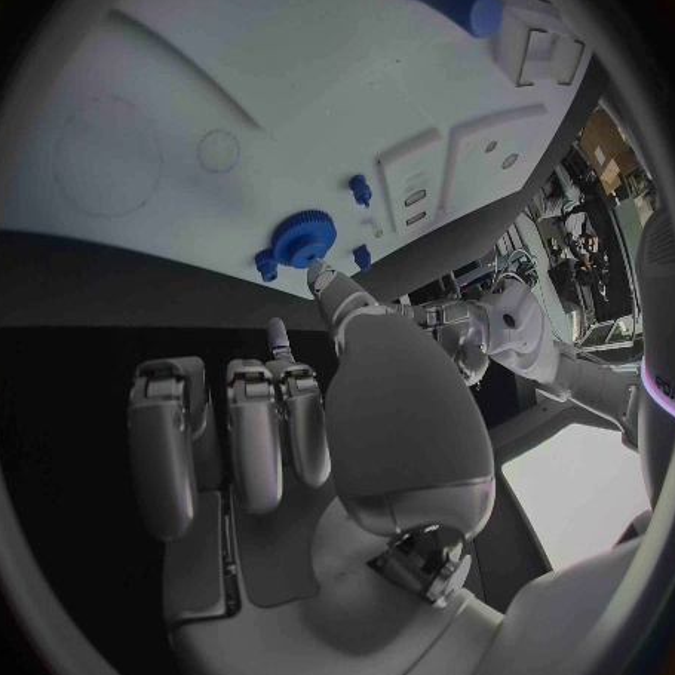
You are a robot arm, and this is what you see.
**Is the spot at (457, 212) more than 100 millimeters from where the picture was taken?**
Yes

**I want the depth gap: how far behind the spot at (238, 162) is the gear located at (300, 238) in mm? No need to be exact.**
~73 millimeters

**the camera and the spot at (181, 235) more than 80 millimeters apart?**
Yes

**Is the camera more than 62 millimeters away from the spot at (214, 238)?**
Yes

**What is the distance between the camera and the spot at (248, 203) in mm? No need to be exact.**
~118 millimeters

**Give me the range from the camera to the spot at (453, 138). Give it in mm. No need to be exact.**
~113 millimeters

